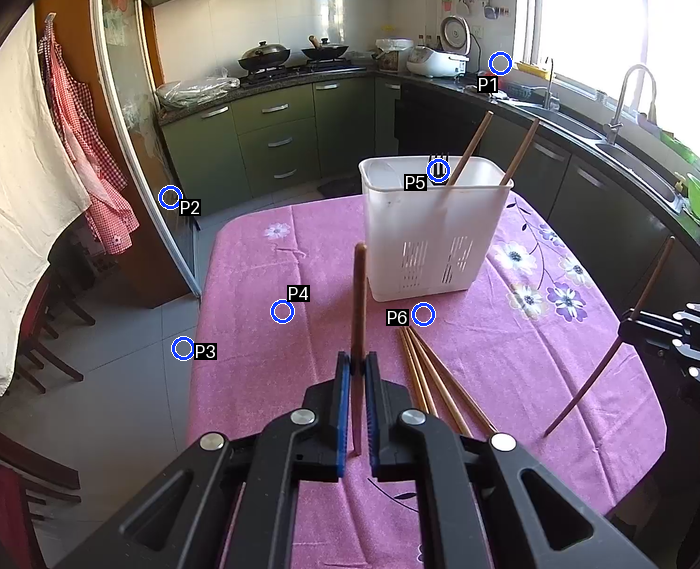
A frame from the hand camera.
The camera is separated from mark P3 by 112 cm.
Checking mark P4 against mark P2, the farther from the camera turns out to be mark P2.
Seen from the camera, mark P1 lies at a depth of 112 cm.
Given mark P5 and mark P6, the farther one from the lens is mark P6.
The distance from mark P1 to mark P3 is 223 cm.
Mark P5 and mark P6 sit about 16 cm from each other.
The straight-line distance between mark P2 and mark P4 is 134 cm.
